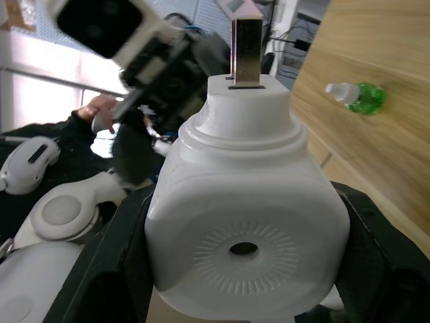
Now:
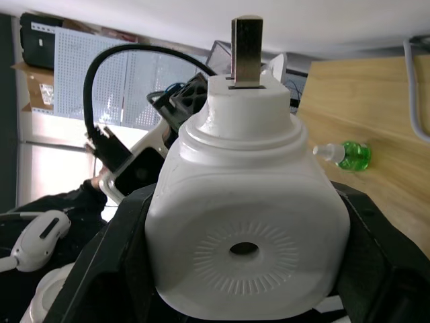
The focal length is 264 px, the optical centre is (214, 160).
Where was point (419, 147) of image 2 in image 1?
out of view
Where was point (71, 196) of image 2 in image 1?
[59, 126]
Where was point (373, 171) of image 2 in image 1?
[385, 115]
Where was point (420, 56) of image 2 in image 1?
out of view
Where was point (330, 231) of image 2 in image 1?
on the gripper
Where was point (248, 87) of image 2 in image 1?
on the gripper
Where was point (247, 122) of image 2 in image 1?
moved
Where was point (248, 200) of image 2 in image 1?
moved
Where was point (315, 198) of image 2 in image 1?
on the gripper
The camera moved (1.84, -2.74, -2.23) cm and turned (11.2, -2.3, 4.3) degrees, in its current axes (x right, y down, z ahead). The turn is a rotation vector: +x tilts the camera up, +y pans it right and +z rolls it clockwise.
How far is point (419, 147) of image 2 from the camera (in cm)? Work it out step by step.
In image 1: out of view, so can't triangulate
Depth by eye ~ 34.8 cm
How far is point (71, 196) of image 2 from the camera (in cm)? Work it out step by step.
In image 1: (59, 126)
Lens distortion: small
Corrected for the turn = (59, 126) rotated by (-11.2, 2.3, -4.3) degrees = (73, 189)
Disparity in y = 189 - 196 = -7 px, too small to triangulate
Depth by eye ~ 78.2 cm
